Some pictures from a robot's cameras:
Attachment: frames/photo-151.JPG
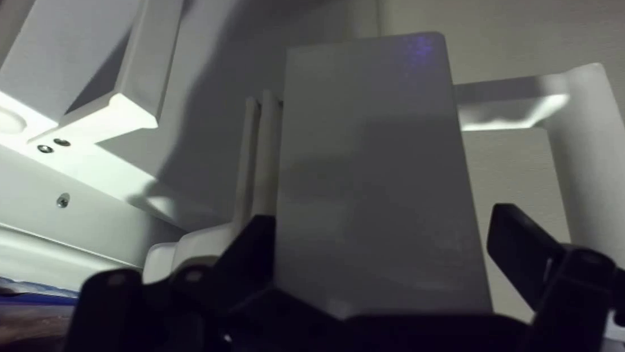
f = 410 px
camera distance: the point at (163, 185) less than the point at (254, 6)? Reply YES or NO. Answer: YES
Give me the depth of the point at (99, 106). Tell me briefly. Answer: Close to 24.7 cm.
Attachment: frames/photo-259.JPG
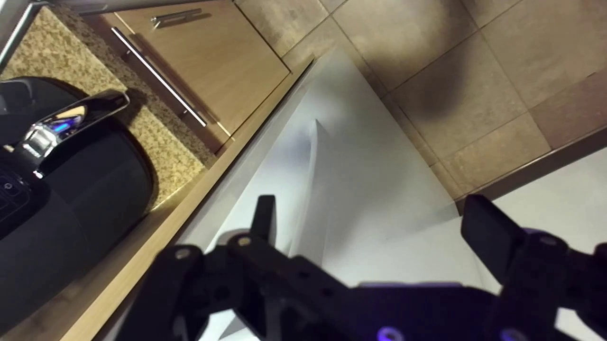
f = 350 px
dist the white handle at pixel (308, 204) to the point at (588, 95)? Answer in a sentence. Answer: I'd say 118.2 cm.
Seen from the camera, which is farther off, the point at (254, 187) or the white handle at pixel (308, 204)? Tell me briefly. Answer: The point at (254, 187), I'd say.
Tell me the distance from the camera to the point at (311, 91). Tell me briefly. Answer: 65.0 cm, roughly.
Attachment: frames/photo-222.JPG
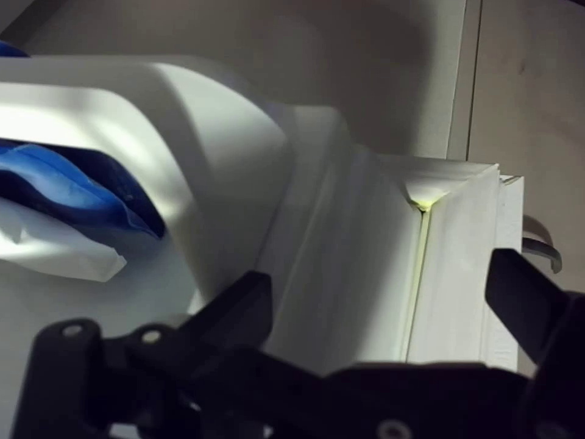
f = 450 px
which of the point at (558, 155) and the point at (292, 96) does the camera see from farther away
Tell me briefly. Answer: Looks like the point at (558, 155).
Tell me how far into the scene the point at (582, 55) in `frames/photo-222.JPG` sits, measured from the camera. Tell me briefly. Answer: Depth: 122.7 cm.
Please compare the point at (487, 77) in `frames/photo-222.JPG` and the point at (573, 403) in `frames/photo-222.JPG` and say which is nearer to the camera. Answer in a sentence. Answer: The point at (573, 403) in `frames/photo-222.JPG` is in front.
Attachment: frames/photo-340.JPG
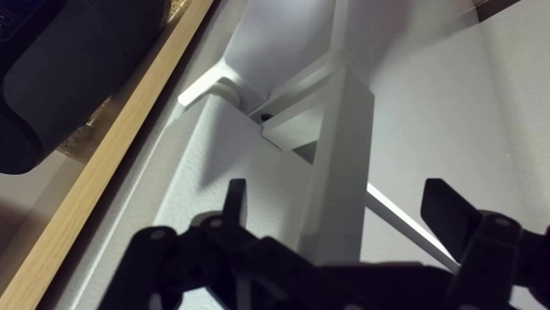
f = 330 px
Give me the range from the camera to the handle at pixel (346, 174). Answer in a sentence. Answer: I'd estimate 14.2 cm.
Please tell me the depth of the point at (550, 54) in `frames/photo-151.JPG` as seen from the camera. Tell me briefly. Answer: 98.3 cm or so.
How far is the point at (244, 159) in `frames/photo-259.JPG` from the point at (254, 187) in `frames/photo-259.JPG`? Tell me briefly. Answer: Estimated: 11.4 cm.
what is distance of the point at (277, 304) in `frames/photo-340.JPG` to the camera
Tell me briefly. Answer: Somewhere near 8.2 cm.
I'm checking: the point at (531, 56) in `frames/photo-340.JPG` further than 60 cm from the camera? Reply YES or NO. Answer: YES
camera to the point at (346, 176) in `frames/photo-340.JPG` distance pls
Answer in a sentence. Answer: The camera is 14.2 cm from the point at (346, 176) in `frames/photo-340.JPG`.
